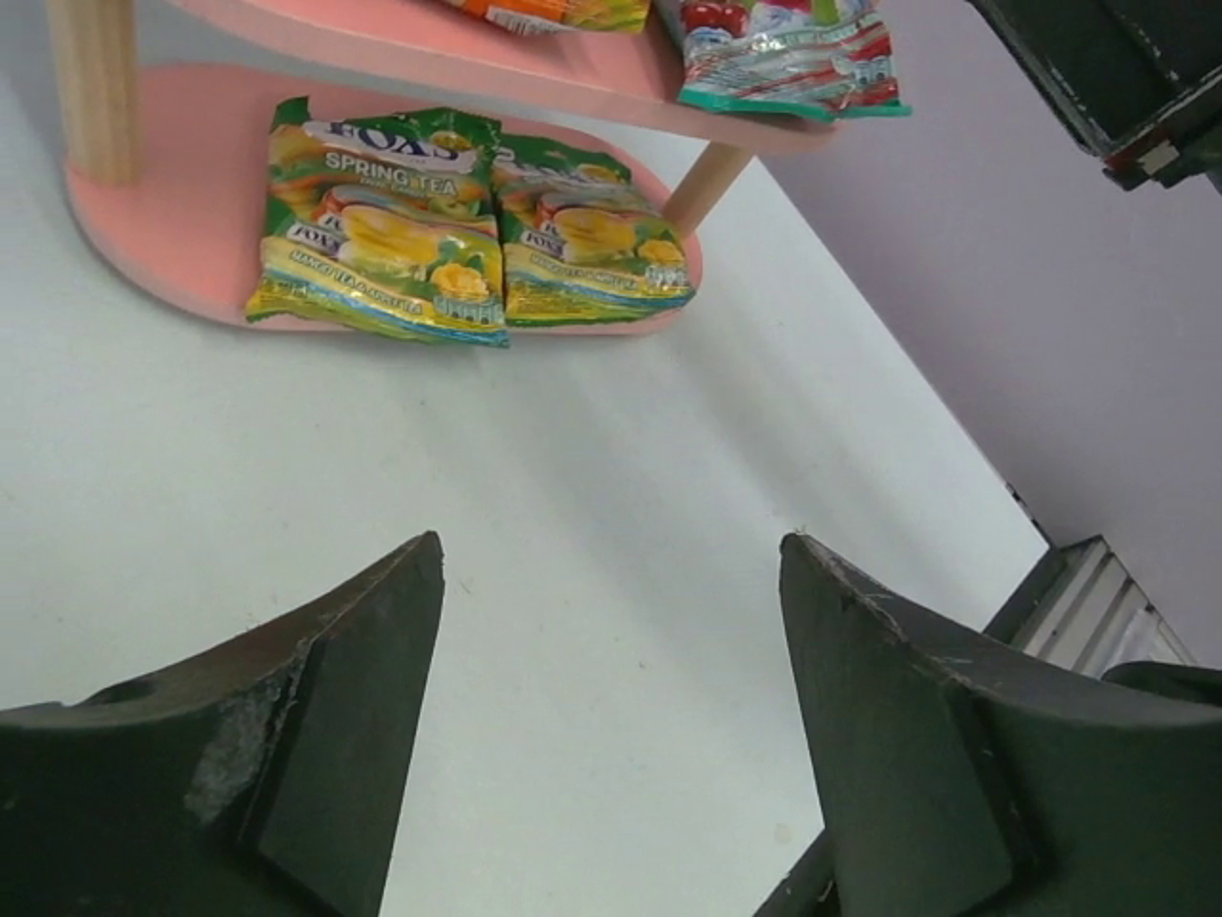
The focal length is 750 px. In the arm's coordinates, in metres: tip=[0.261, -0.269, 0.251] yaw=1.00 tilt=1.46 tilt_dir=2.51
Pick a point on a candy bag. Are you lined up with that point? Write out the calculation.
Candy bag: pixel (379, 228)
Spot straight below the gripper: (368, 762)
Error right in the image ~ -0.050 m
Error up in the image ~ 0.252 m
Image right, in the arm's axes = (cos(yaw), sin(yaw)) = (cos(1.00), sin(1.00)) = (0.540, 0.841)
Image up, in the arm's axes = (-sin(yaw), cos(yaw)) = (-0.841, 0.540)
Move = error right * image right + error up * image up = -0.050 * (0.540, 0.841) + 0.252 * (-0.841, 0.540) = (-0.239, 0.094) m
New position = tip + move = (0.261, -0.269) + (-0.239, 0.094) = (0.022, -0.175) m
Distance to move = sqrt((-0.239)**2 + 0.094**2) = 0.257 m
Lined up (within 0.02 m)? 0.257 >= 0.02, so no
